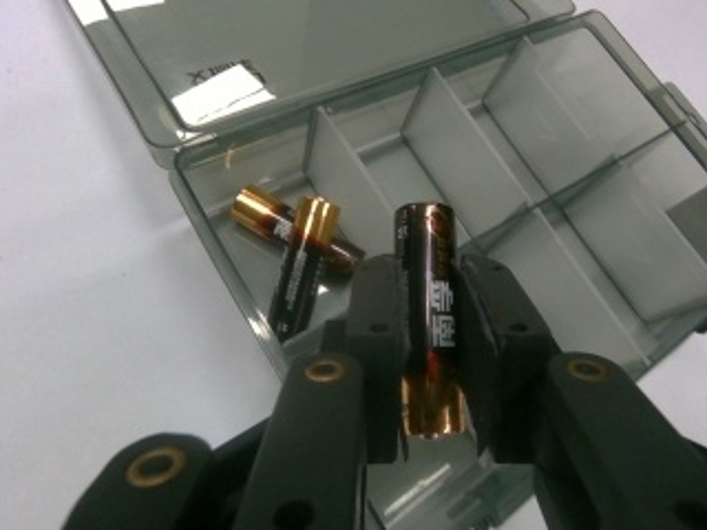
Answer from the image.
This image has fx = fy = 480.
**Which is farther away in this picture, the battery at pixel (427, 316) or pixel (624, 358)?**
pixel (624, 358)

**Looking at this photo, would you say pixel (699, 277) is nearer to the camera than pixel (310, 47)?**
yes

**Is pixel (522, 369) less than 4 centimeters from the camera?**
no

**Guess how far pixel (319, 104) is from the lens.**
~15.7 centimeters

